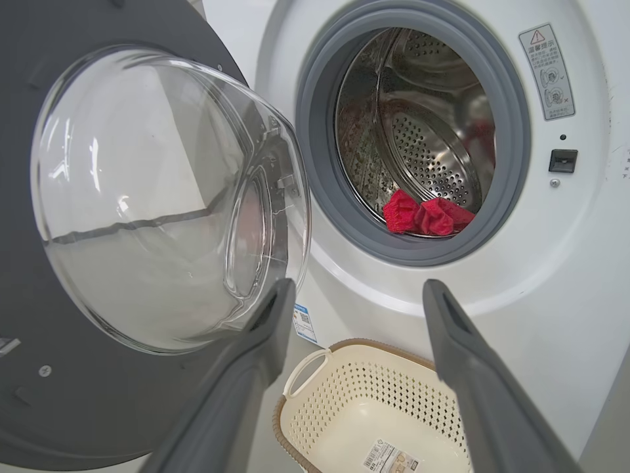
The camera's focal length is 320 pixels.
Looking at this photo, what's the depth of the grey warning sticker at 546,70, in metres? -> Looks like 0.278 m.
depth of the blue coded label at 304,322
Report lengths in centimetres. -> I'd estimate 74.5 cm.
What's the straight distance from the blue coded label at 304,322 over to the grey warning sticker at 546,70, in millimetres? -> Estimated: 631 mm.
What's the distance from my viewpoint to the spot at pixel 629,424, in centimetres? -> 45.5 cm, roughly.
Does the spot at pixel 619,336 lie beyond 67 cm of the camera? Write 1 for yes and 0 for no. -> 0
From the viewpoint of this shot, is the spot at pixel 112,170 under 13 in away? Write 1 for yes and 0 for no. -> 1
